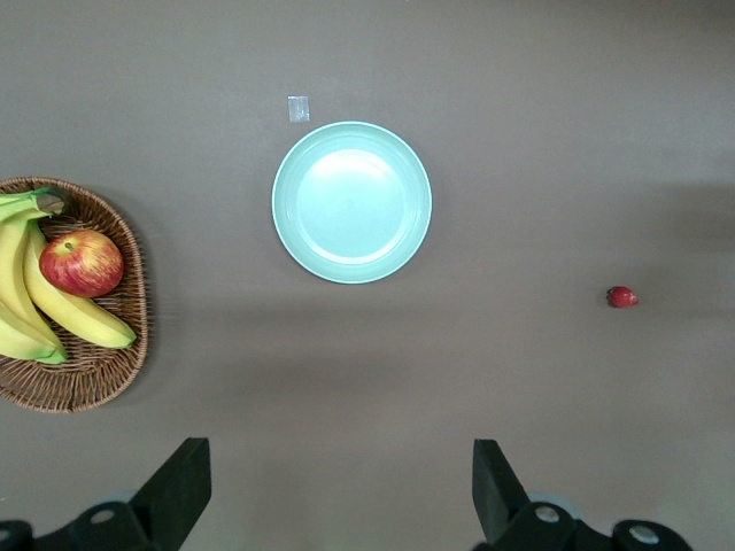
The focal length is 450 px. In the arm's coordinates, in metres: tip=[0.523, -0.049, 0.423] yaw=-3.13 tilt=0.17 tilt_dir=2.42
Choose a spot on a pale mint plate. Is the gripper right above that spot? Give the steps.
Pale mint plate: pixel (350, 188)
Going straight down, the gripper lands at: (321, 265)
Gap right in the image ≈ 0.041 m
Gap up in the image ≈ 0.095 m
Image right, in the arm's axes = (cos(yaw), sin(yaw)) = (cos(-3.13), sin(-3.13)) = (-1.000, -0.012)
Image up, in the arm's axes = (-sin(yaw), cos(yaw)) = (0.012, -1.000)
Move = gap right · image right + gap up · image up = 0.041 · (-1.000, -0.012) + 0.095 · (0.012, -1.000) = (-0.040, -0.095) m
Goal = tip + move = (0.523, -0.049) + (-0.040, -0.095) = (0.483, -0.144) m
Distance to move = √((-0.040)² + (-0.095)²) = 0.103 m
Lined up (within 0.02 m)? 0.103 ≥ 0.02, so no
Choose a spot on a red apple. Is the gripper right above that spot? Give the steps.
Red apple: pixel (83, 264)
Going straight down, the gripper lands at: (321, 265)
Gap right in the image ≈ -0.257 m
Gap up in the image ≈ 0.020 m
Image right, in the arm's axes = (cos(yaw), sin(yaw)) = (cos(-3.13), sin(-3.13)) = (-1.000, -0.012)
Image up, in the arm's axes = (-sin(yaw), cos(yaw)) = (0.012, -1.000)
Move = gap right · image right + gap up · image up = -0.257 · (-1.000, -0.012) + 0.020 · (0.012, -1.000) = (0.257, -0.017) m
Goal = tip + move = (0.523, -0.049) + (0.257, -0.017) = (0.780, -0.066) m
Distance to move = √(0.257² + (-0.017)²) = 0.258 m
Lined up (within 0.02 m)? 0.258 ≥ 0.02, so no
